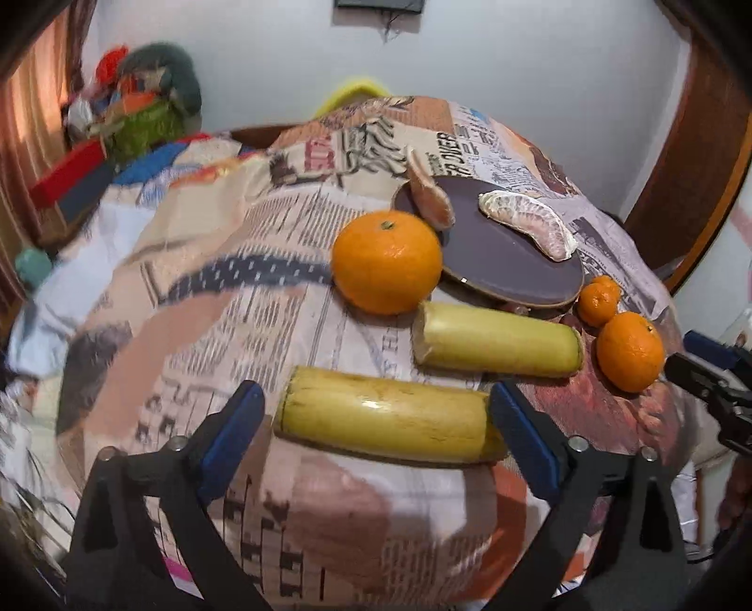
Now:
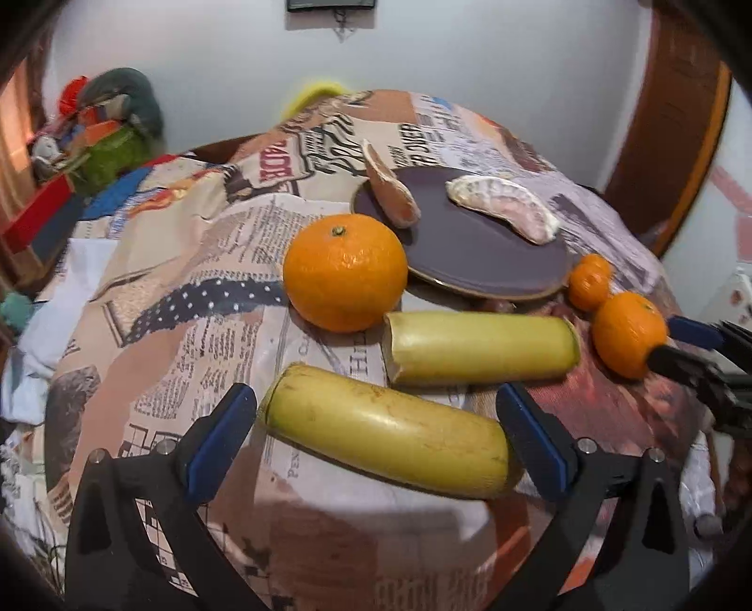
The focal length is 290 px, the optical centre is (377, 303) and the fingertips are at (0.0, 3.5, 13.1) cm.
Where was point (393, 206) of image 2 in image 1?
[430, 209]
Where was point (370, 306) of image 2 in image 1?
[408, 293]
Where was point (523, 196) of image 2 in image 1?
[547, 215]
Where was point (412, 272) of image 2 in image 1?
[444, 270]
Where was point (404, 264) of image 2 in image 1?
[440, 262]
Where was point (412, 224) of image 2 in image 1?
[446, 228]
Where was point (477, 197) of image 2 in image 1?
[505, 211]
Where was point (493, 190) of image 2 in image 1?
[520, 206]
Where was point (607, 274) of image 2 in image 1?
[615, 295]
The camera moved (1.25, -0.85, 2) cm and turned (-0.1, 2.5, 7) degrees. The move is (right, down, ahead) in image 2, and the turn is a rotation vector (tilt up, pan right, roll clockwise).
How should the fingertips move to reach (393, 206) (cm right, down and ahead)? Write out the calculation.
In image 1: (430, 209)
Lens distortion: too large to triangulate
Depth by eye ~ 20.7 cm
Right of the camera ~ 1.2 cm
Down from the camera ~ -7.2 cm
From the fingertips = (right, down, depth) - fingertips = (1.2, -7.2, 20.7) - (0.0, 3.5, 13.1) = (1.2, -10.7, 7.6) cm
If I closed now, would that point be between the fingertips? no
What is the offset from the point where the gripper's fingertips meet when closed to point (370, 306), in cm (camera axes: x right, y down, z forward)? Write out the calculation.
In image 1: (408, 293)
Lens distortion: small
Without the rotation = (408, 293) rotated by (0.1, -2.5, -7) degrees = (394, 290)
Parallax in x = 394 - 370 = 24 px
Pixels from centre = 394 - 377 = 17 px
Depth = (focal length * move right - pixels from centre * move ahead) / parallax = (290 * 1.25 - 17 * 2) / 24 = (362.5 - 34) / 24 = 328.5 / 24 = 13.7 cm
Right of the camera = (x - centre x) * depth / focal length = (370 - 377) * 13.7 / 290 = -0.3 cm
Down from the camera = (y - centre y) * depth / focal length = (306 - 303) * 13.7 / 290 = 0.1 cm
From the fingertips = (right, down, depth) - fingertips = (-0.3, 0.1, 13.7) - (0.0, 3.5, 13.1) = (-0.3, -3.4, 0.6) cm
If I closed now, would that point be between the fingertips? no
